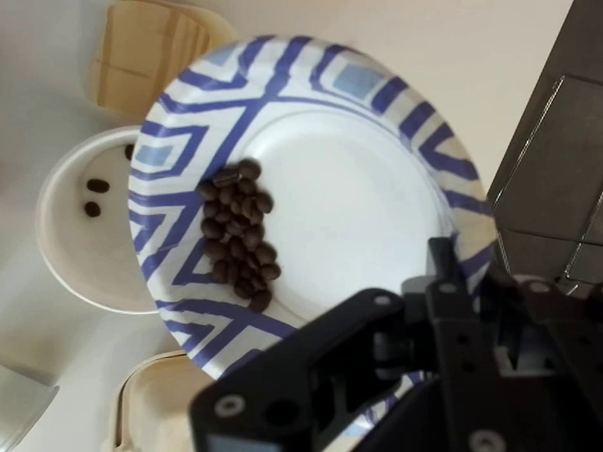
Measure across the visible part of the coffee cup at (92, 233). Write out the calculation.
True size ≈ 7.5 cm
Opposite edges: (83, 142), (100, 307)
Size in pixels = √((100 − 83)² + (307 − 142)²) = 166 px
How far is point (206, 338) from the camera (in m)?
0.20
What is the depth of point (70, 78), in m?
0.28
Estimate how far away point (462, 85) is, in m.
0.44
